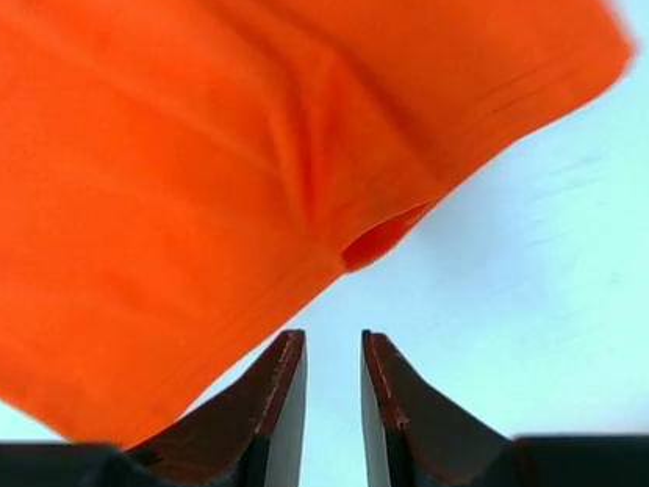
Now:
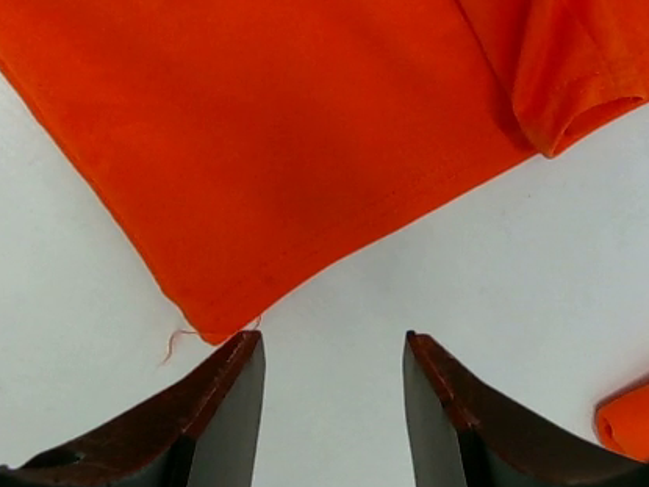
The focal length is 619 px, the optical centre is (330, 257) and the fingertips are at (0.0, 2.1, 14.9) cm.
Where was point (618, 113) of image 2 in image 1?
[408, 224]
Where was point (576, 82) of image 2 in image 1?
[337, 212]
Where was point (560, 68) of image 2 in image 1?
[323, 197]
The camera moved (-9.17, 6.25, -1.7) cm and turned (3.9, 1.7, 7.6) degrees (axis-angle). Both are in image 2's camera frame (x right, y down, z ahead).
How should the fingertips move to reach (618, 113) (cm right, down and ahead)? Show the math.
Same point in image 1: (408, 224)
Lens distortion: small
With the camera's turn undone = (408, 224) rotated by (-3.9, -1.7, -7.6) degrees = (387, 257)
Disparity in x = 387 − 618 = -231 px
Pixels from centre = 387 − 330 = 57 px
Depth = (focal length × move right − pixels from centre × move ahead) / disparity = (619 × (-9.17) − 57 × (-1.7)) / (-231) = (-5676.23 − (-96.9)) / (-231) = -5579.33 / (-231) = 24.2 cm
Right of the camera ≈ 11.4 cm
Down from the camera ≈ -5.7 cm
From the fingertips = (right, down, depth) − fingertips = (11.4, -5.7, 24.2) − (0.0, 2.1, 14.9) = (11.4, -7.8, 9.3) cm
Between the fingers? no
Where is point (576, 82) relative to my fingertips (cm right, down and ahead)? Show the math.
Same point in image 1: (337, 212)
Lens distortion: small
With the camera's turn undone = (337, 212) rotated by (-3.9, -1.7, -7.6) degrees = (315, 255)
Disparity in x = 315 − 576 = -261 px
Pixels from centre = 315 − 330 = -15 px
Depth = (focal length × move right − pixels from centre × move ahead) / disparity = (619 × (-9.17) − (-15) × (-1.7)) / (-261) = (-5676.23 − 25.5) / (-261) = -5701.73 / (-261) = 21.8 cm
Right of the camera = (x − centre x) × depth / focal length = (576 − 330) × 21.8 / 619 = 8.7 cm
Down from the camera = (y − centre y) × depth / focal length = (82 − 257) × 21.8 / 619 = -6.2 cm
From the fingertips = (right, down, depth) − fingertips = (8.7, -6.2, 21.8) − (0.0, 2.1, 14.9) = (8.7, -8.3, 6.9) cm
Between the fingers? no
